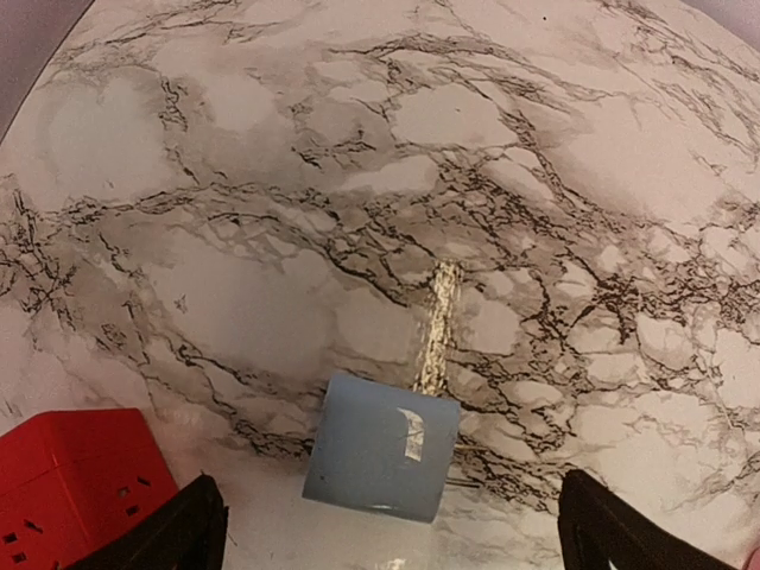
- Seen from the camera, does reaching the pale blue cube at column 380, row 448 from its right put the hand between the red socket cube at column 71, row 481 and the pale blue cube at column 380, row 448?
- no
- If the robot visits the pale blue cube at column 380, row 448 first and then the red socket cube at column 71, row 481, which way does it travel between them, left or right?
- left
